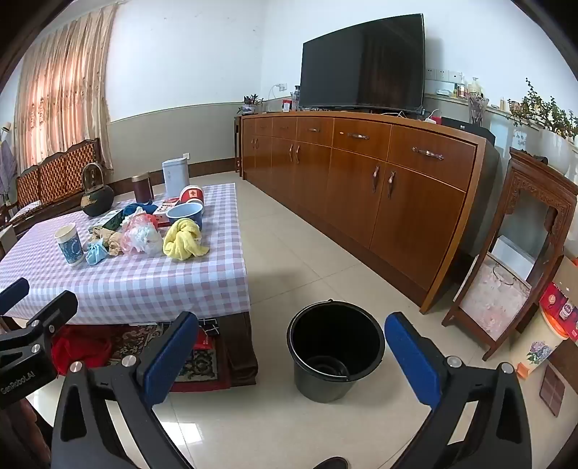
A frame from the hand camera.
1. Need to know the nearer one: the point at (283,183) or the point at (331,147). Reply in plain English.
Checking the point at (283,183) against the point at (331,147), the one with less depth is the point at (331,147).
2. What depth would a depth sensor at the camera report for the point at (245,241) in m? Reply in plain English.
The range from the camera to the point at (245,241) is 1.29 meters.
3. From this vantage point, how far off is the point at (234,128) in m? Reply in plain English.
The point at (234,128) lies at roughly 2.50 meters from the camera.
4. What distance is the point at (246,154) from the camera at in m? Reply in plain English.
The camera depth at the point at (246,154) is 2.21 meters.
5. Please give distance of the point at (234,128) from the point at (246,154). Give it in m. Reply in plain English.
Measured in 3D, the distance from the point at (234,128) to the point at (246,154) is 0.66 meters.
6. Checking: how far is the point at (303,427) from my camera right now in m? Reply in plain English.
The distance between the lens and the point at (303,427) is 0.47 meters.
7. Distance of the point at (234,134) from the lens in m? Reply in plain English.
The range from the camera to the point at (234,134) is 2.58 meters.
